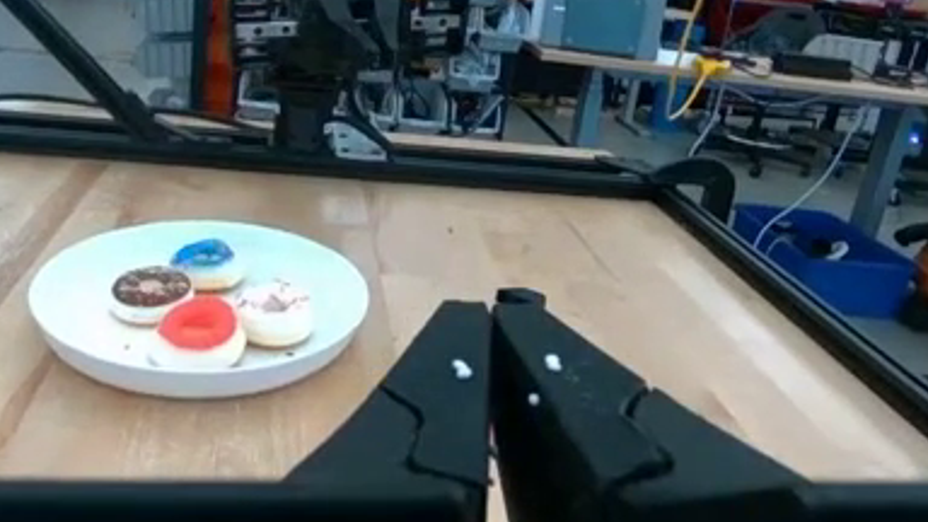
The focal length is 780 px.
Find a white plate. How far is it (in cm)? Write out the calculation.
Pixel: (102, 346)
Opposite edges: (32, 309), (366, 309)
Span in pixels = 366 - 32 = 334 px
Real span ≈ 18.6 cm
Distance = focal length · real span / span in pixels = 780 · 18.6 / 334 = 43.4 cm
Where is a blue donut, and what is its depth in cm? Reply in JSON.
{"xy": [204, 254], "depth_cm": 50.5}
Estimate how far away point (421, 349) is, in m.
0.09
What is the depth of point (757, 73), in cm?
246.4
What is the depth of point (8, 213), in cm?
59.3
